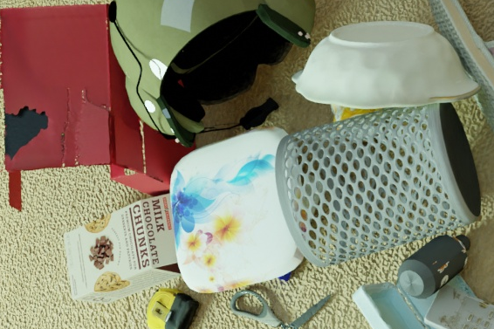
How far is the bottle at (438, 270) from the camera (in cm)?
85.8
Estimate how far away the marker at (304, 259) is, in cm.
99.4
